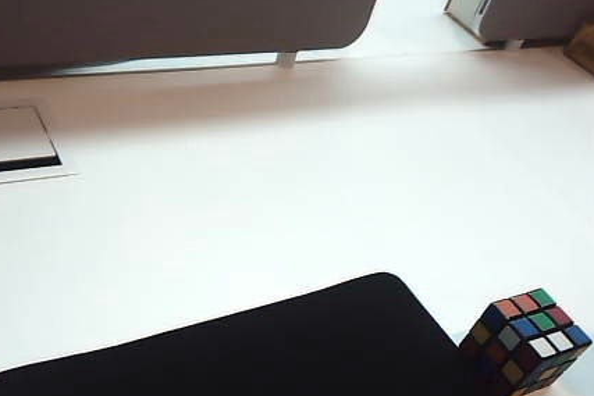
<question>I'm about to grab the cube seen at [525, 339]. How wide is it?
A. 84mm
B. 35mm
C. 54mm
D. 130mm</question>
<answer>A</answer>
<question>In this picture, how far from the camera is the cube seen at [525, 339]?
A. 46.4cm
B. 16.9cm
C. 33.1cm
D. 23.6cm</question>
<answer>A</answer>
